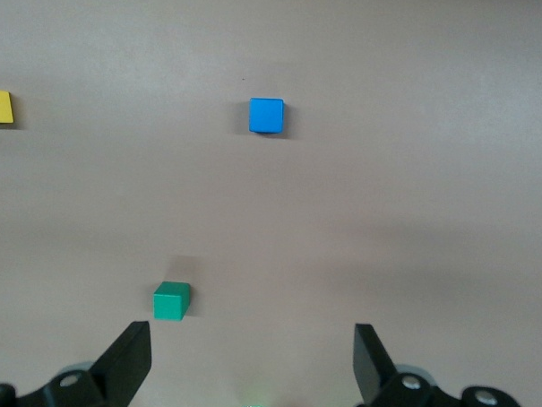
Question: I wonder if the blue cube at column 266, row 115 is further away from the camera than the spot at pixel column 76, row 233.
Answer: No

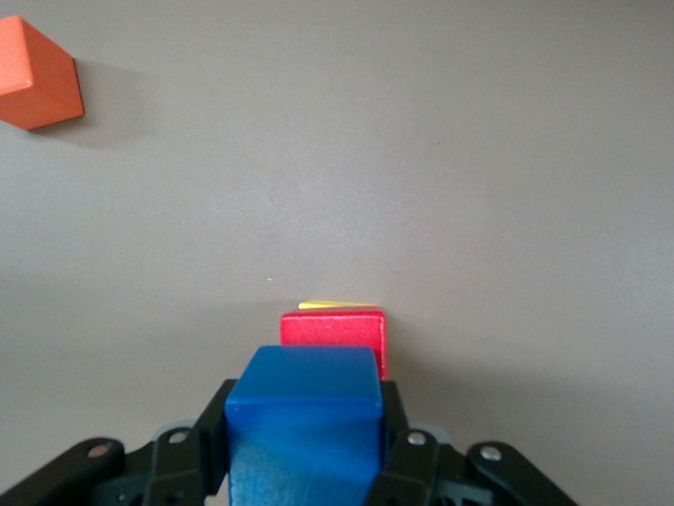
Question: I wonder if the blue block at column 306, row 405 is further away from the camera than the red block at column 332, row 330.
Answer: No

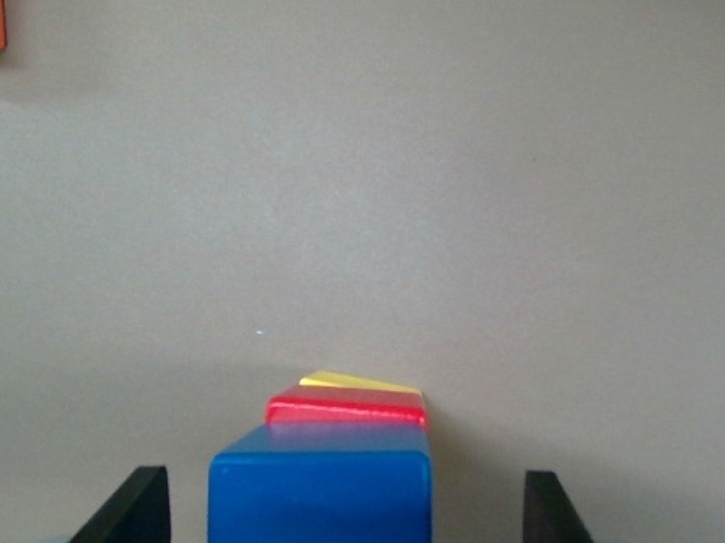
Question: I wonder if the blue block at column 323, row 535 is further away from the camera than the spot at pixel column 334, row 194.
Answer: No

